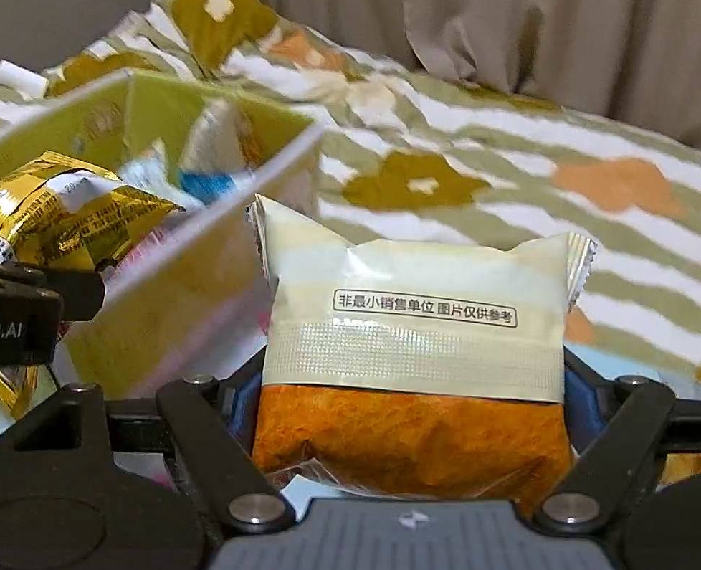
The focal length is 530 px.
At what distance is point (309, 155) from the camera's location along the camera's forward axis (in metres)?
0.416

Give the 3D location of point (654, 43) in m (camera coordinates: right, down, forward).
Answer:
(0.782, -0.621, 1.127)

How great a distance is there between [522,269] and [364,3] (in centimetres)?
155.9

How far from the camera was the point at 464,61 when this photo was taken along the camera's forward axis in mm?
1300

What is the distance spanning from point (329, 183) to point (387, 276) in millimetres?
843

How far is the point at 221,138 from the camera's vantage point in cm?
40.3

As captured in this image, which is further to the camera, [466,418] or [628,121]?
[628,121]

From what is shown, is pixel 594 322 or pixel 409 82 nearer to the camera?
pixel 594 322

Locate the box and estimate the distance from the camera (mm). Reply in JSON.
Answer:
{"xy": [203, 288], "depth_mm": 361}

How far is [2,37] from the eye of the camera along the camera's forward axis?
104.9cm

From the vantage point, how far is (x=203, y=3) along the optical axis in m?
1.185

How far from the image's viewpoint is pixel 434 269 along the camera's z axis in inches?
4.58

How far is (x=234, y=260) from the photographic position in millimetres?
381

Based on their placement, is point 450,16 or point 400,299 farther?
point 450,16

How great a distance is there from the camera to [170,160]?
20.44 inches

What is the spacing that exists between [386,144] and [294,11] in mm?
814

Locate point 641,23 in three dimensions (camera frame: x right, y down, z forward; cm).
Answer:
(75.1, -67.5, 112.3)

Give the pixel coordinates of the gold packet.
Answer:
(46, 216)

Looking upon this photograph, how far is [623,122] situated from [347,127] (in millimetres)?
804
